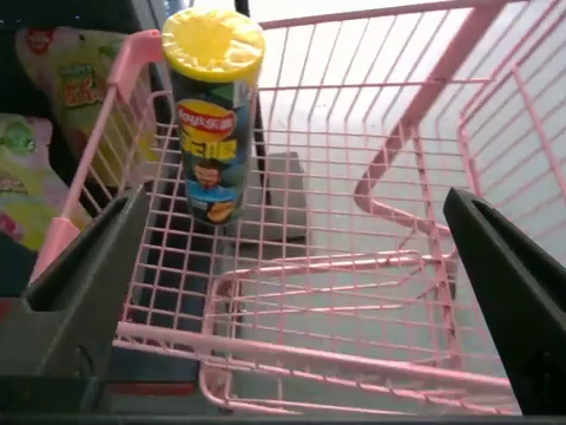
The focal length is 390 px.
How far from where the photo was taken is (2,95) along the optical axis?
55.5 cm

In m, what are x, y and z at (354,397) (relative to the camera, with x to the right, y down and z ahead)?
(0.158, 0.416, 0.884)

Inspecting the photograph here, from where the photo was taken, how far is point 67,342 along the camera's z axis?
0.070m

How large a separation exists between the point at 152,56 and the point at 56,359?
1.352 feet

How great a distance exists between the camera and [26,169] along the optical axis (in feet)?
1.250

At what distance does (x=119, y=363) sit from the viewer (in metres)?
0.805

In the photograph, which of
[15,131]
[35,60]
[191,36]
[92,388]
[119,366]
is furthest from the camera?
[119,366]

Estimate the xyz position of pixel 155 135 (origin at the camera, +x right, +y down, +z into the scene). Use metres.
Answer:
(-0.172, -0.103, 0.512)

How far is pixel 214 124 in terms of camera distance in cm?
28.7

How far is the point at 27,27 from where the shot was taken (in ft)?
1.471

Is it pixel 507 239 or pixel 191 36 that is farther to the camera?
pixel 191 36

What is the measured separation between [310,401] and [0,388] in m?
0.915

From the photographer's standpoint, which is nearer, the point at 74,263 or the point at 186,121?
the point at 74,263

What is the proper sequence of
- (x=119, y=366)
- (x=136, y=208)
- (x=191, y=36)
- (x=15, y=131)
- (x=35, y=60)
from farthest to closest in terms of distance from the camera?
(x=119, y=366) > (x=35, y=60) > (x=15, y=131) > (x=191, y=36) > (x=136, y=208)

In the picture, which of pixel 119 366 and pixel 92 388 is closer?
pixel 92 388

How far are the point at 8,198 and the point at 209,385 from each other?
0.557 metres

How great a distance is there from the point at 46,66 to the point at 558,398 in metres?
0.558

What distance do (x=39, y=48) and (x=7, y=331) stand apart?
0.503 m

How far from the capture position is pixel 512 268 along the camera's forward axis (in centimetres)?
8.9

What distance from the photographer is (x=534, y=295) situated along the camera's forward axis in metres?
0.081

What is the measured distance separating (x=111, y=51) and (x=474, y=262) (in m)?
0.469

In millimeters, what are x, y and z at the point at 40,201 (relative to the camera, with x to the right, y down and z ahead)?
(-268, -12, 416)

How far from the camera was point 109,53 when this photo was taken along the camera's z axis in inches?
17.61
